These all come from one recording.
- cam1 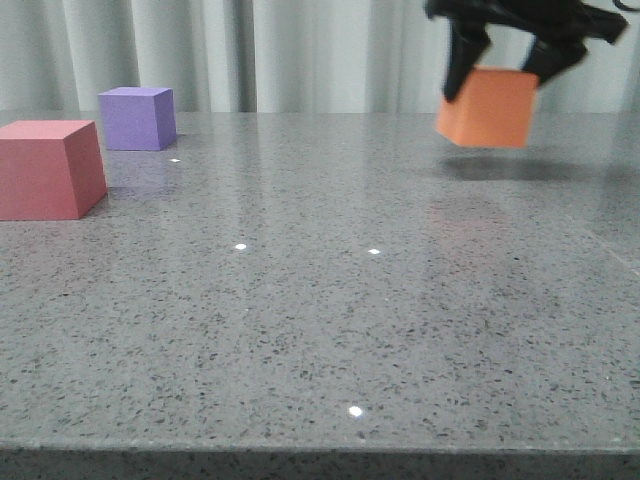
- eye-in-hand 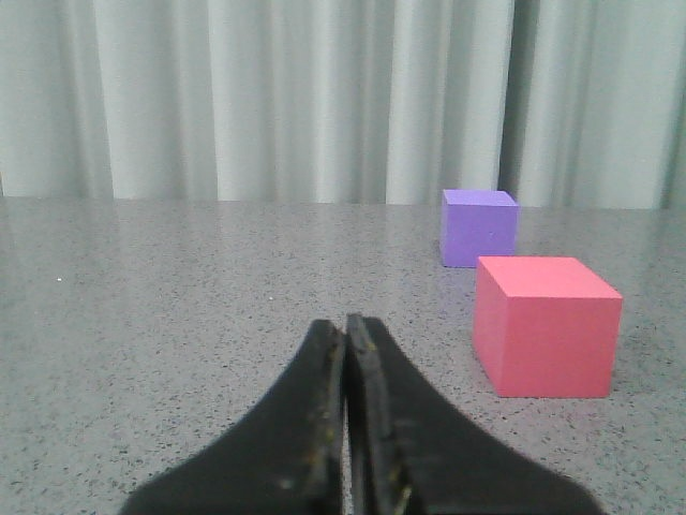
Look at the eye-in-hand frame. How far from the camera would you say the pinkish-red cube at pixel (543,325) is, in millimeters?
278 mm
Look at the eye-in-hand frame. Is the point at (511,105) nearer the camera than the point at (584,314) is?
no
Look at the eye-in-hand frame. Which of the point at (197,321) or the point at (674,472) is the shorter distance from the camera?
the point at (674,472)
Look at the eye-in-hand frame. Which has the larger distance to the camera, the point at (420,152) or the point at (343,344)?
the point at (420,152)
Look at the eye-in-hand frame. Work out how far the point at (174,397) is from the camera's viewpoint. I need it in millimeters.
288 mm
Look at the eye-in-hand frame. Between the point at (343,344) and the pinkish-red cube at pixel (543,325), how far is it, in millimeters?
198 mm
